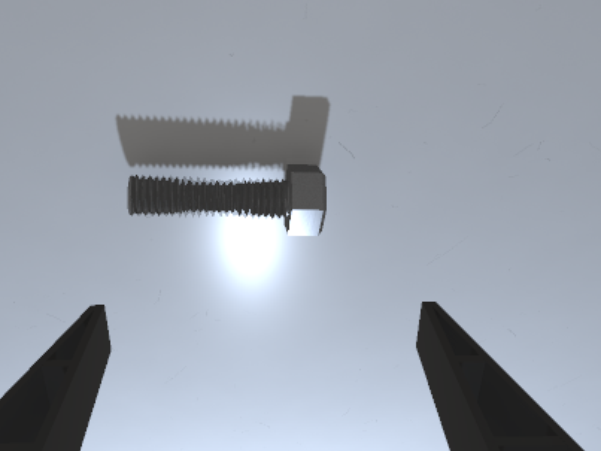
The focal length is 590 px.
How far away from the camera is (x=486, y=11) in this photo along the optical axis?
190 millimetres

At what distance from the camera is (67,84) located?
19.5 centimetres

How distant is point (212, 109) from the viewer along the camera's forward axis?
8.22 inches

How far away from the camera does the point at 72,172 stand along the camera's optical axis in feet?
0.738

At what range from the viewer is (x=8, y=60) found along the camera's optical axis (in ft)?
0.611

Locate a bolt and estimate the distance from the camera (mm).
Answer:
(255, 199), 222 mm

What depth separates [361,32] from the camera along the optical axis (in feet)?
0.627

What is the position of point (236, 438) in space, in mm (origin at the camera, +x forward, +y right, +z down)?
(422, -46, 150)

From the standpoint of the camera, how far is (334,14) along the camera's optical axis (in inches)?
7.29

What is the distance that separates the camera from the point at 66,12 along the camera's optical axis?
17.6 cm
